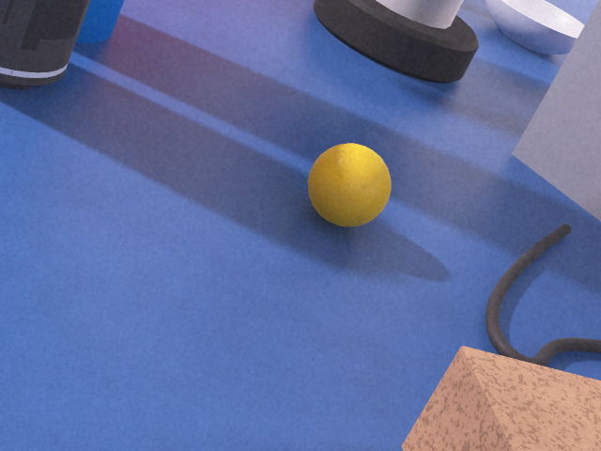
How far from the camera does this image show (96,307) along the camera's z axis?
441 mm

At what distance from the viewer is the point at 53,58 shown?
0.570 m

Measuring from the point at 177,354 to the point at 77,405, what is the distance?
0.058 m

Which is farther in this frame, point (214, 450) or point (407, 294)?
point (407, 294)

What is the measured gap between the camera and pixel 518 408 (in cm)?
40.2

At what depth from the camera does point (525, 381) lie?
42.1 centimetres

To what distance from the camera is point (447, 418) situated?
42.1 centimetres

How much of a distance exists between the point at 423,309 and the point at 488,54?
527 millimetres

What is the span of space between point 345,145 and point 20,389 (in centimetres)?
25.0

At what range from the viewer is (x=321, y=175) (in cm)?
57.4

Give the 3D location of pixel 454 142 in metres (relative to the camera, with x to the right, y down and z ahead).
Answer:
(0.106, -0.057, 0.786)

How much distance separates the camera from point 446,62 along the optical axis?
874 millimetres

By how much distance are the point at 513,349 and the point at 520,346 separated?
0.023 metres

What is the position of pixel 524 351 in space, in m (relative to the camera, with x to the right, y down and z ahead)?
(0.110, 0.062, 0.561)

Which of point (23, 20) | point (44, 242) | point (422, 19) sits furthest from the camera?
point (422, 19)

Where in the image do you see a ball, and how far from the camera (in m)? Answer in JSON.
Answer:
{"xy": [349, 185], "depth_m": 0.568}

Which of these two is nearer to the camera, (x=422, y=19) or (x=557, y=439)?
(x=557, y=439)

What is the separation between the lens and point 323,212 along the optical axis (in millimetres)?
581
